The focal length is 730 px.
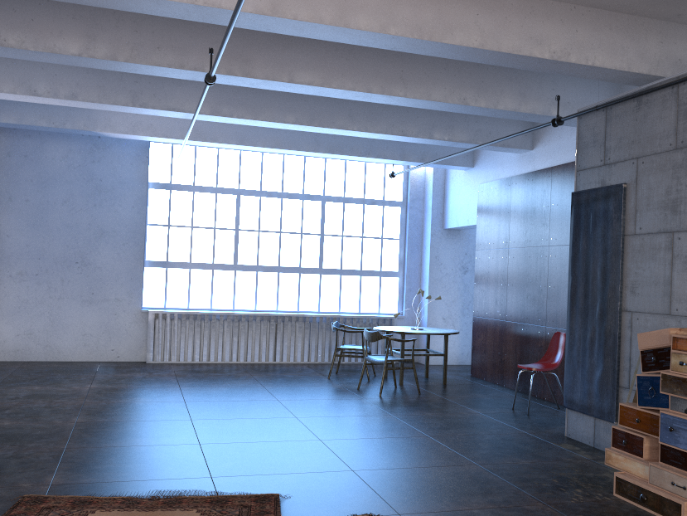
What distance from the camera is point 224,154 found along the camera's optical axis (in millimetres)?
12919

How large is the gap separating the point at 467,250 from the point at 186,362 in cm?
541

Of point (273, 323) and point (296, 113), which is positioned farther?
point (273, 323)

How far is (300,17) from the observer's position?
5.62 metres

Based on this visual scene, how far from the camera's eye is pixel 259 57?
290 inches

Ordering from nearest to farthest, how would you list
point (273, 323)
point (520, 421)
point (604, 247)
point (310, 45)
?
1. point (604, 247)
2. point (310, 45)
3. point (520, 421)
4. point (273, 323)

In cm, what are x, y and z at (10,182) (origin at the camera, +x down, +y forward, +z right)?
(-118, 1192, -524)

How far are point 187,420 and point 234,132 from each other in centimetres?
506

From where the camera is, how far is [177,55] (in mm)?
7166

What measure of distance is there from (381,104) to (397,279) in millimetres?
4639

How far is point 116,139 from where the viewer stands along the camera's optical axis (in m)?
12.3

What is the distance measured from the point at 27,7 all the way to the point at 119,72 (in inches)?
83.6

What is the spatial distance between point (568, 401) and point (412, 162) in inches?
225

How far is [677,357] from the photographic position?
483cm

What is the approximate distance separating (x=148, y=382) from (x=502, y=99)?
5932 millimetres

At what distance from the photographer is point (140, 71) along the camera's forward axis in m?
7.35

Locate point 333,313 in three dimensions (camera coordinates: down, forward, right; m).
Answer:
(1.00, 13.38, -0.18)

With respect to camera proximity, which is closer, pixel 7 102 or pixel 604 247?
pixel 604 247

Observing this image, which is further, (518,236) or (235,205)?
(235,205)

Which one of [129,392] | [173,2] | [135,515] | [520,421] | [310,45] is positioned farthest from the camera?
[129,392]

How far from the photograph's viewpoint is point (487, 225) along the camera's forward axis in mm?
11606

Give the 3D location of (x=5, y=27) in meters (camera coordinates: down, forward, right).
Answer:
(-2.06, 6.78, -3.02)

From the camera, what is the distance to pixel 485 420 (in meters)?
8.13
